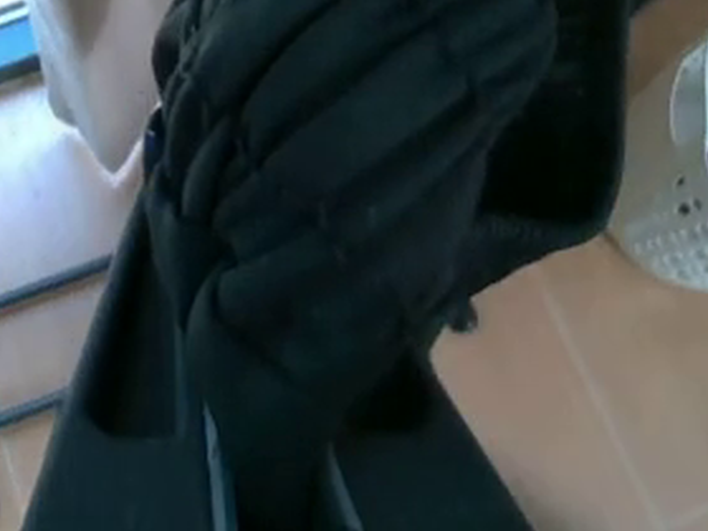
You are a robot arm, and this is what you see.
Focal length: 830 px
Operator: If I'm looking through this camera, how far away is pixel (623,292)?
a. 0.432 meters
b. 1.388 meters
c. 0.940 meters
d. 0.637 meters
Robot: b
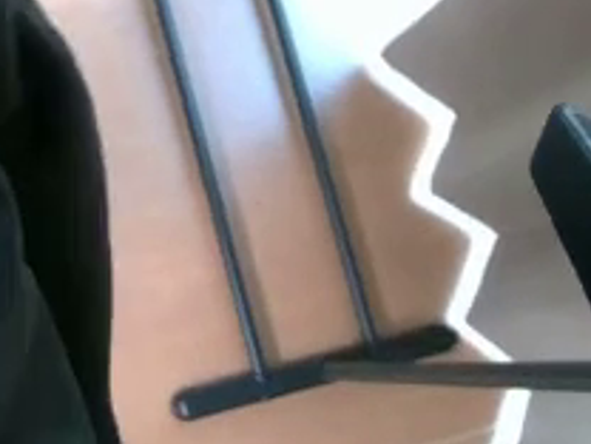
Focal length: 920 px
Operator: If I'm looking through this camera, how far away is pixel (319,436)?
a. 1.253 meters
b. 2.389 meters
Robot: a
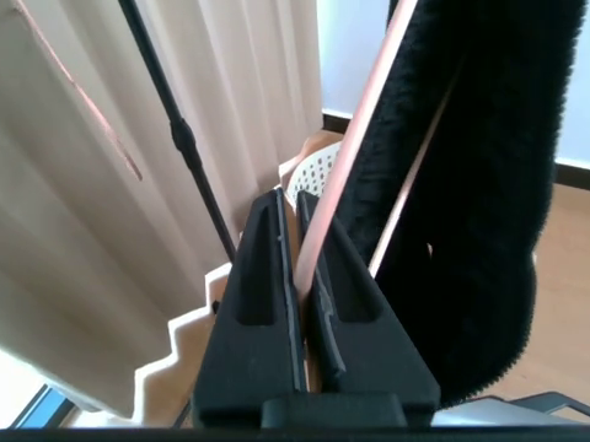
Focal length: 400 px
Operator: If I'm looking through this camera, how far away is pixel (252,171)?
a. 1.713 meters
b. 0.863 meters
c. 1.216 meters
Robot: c
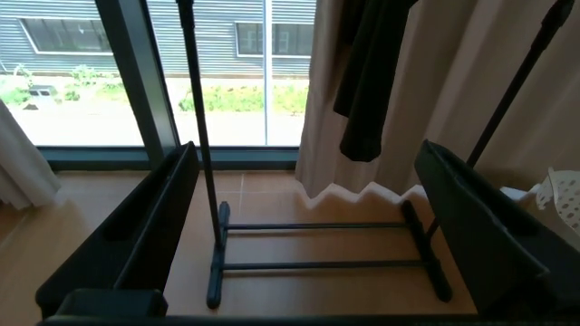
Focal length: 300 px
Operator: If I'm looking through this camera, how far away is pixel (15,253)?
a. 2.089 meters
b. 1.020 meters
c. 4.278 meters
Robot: b
